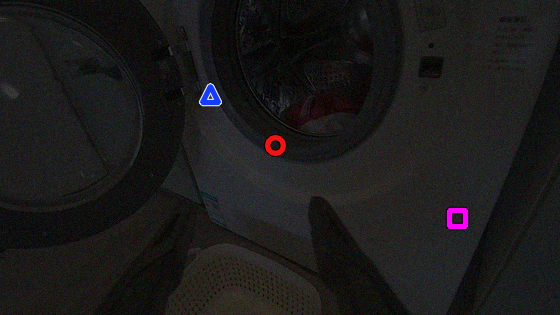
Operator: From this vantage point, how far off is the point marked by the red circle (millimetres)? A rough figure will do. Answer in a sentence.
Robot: Seen from the camera, the point marked by the red circle lies at a depth of 513 mm.
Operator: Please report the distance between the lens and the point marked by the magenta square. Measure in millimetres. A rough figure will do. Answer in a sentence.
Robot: The z-distance from the camera to the point marked by the magenta square is 381 mm.
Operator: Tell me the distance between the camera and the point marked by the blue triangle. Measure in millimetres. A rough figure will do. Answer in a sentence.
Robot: The distance between the lens and the point marked by the blue triangle is 531 mm.
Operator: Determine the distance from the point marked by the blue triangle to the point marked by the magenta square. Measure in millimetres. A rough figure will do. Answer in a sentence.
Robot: The vector from the point marked by the blue triangle to the point marked by the magenta square has a length of 441 mm.
